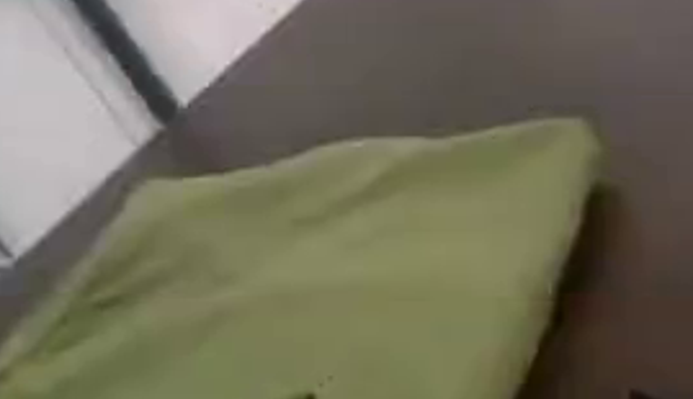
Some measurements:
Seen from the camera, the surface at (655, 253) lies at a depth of 30.6 cm.
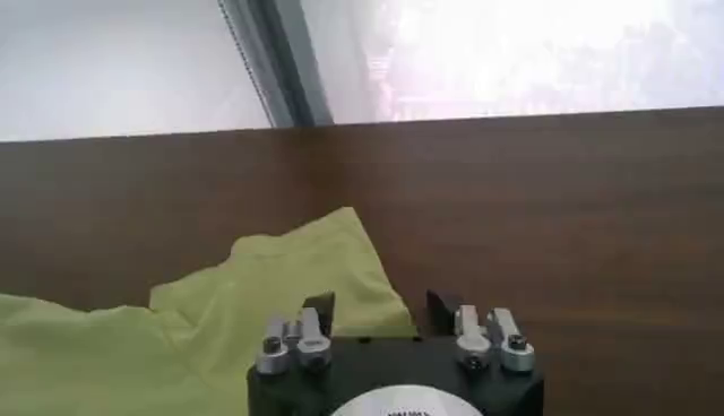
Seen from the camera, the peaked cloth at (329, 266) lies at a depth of 26.3 cm.
